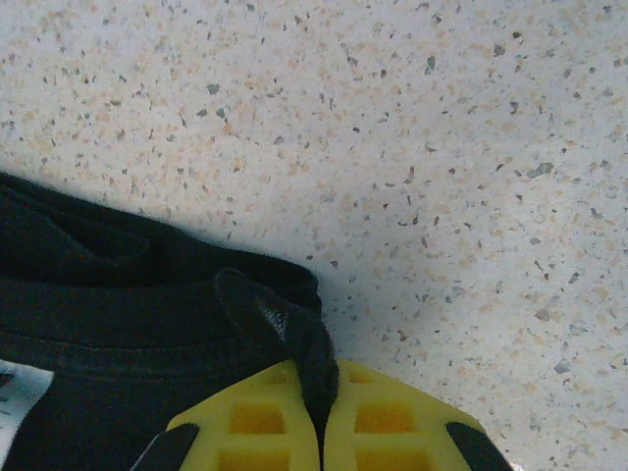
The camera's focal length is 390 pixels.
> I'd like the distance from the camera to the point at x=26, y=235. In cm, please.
It's about 13.7 cm away.
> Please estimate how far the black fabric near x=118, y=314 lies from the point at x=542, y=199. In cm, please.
That's roughly 13.8 cm.
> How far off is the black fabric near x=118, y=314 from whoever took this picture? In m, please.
Estimated at 0.124 m.
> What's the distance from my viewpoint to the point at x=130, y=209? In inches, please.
It's about 5.4 in away.
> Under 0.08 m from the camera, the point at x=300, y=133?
No.
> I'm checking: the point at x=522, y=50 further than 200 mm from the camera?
No.
